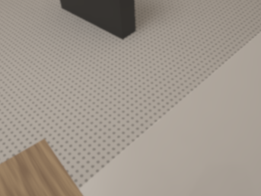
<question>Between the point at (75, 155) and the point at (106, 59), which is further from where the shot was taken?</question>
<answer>The point at (106, 59), I'd say.</answer>
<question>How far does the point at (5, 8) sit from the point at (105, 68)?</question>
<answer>Around 1.20 meters.</answer>
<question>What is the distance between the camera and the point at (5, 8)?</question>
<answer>It's about 2.41 meters away.</answer>
